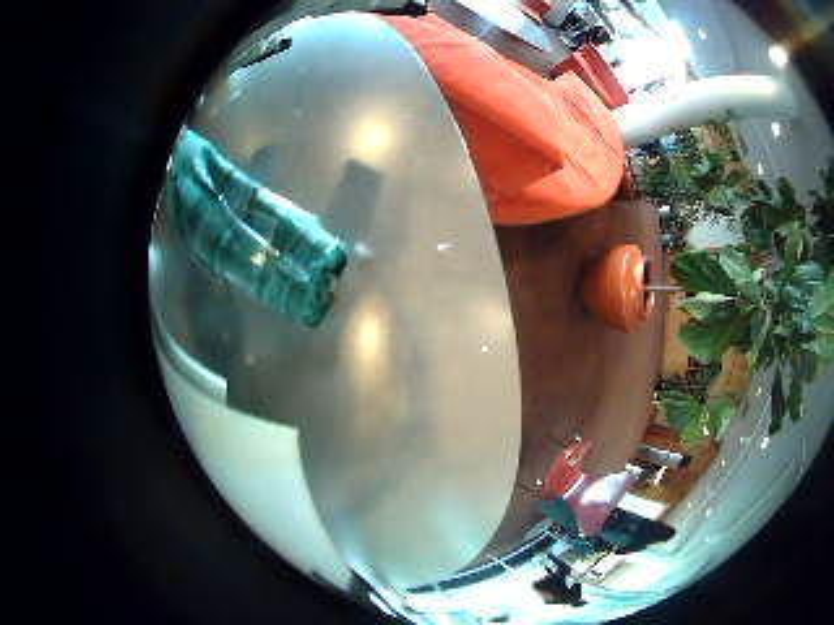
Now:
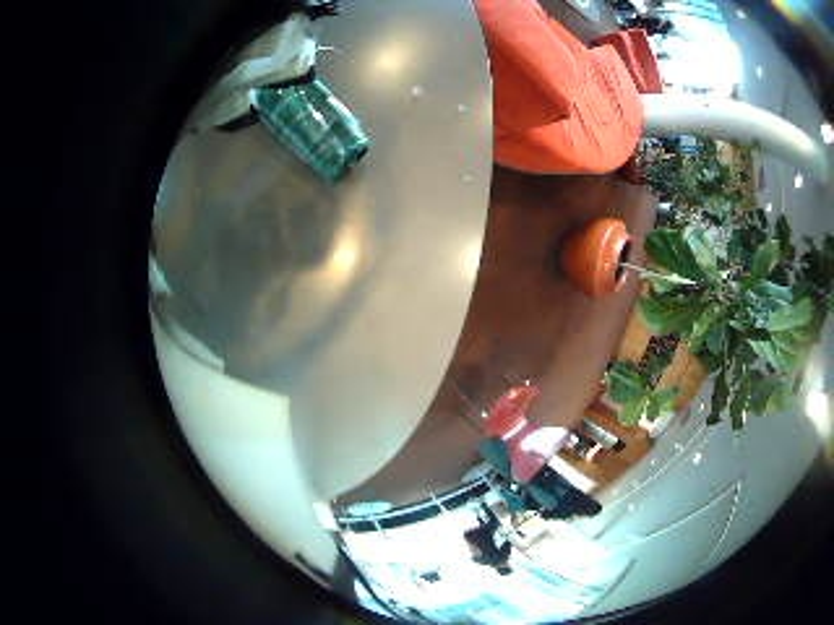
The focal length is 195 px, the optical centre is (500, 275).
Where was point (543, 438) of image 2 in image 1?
[605, 488]
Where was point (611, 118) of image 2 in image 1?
[594, 147]
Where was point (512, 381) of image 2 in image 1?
[561, 439]
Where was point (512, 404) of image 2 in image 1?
[567, 464]
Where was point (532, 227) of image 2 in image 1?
[547, 278]
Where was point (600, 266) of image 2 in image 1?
[626, 297]
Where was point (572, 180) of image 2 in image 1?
[573, 218]
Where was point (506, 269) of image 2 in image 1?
[531, 327]
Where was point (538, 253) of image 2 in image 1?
[559, 302]
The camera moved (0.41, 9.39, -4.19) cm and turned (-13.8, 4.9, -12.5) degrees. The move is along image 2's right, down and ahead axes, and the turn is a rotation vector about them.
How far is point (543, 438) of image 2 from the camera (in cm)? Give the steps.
Match in image 1: (605, 488)
Lens distortion: too large to triangulate
Estimated depth ≈ 103.7 cm
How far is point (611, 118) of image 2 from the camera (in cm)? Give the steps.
Match in image 1: (594, 147)
Lens distortion: too large to triangulate
Estimated depth ≈ 94.5 cm
